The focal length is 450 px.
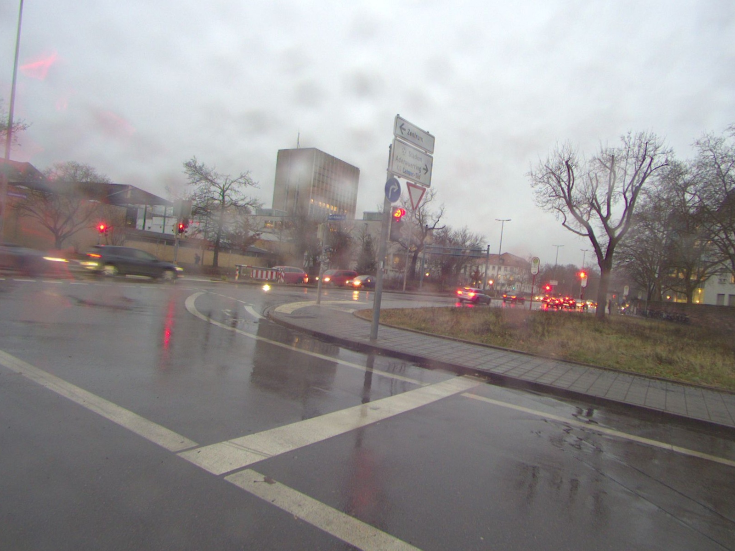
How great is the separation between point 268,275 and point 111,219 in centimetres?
2241

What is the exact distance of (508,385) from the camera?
8.19 m

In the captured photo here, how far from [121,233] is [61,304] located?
136 ft

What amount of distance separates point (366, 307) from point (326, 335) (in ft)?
24.3

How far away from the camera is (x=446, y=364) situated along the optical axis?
29.4 feet

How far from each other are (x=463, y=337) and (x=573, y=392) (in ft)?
15.5

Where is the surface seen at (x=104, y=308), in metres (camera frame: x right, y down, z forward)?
(-6.41, 0.78, 11.49)

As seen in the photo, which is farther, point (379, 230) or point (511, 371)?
point (379, 230)

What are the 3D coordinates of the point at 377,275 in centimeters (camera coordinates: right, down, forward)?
(189, -5, 7998)

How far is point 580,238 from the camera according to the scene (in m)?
23.5

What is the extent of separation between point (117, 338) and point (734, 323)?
46.6 metres

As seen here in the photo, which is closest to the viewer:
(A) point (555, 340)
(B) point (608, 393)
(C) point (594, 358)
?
(B) point (608, 393)

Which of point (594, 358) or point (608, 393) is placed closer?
point (608, 393)

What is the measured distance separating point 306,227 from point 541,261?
148 feet

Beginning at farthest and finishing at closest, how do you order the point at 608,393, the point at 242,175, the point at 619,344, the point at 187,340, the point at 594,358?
1. the point at 242,175
2. the point at 619,344
3. the point at 594,358
4. the point at 187,340
5. the point at 608,393

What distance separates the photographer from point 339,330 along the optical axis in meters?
11.9

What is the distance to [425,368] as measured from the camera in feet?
28.6

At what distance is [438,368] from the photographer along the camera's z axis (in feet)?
29.4

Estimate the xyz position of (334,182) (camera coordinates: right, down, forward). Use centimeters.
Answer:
(-80, -218, 1117)

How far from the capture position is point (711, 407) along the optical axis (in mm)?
7429

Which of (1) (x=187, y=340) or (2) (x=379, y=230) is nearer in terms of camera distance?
(1) (x=187, y=340)

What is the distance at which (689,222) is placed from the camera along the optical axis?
42.5m

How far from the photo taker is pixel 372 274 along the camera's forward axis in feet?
258
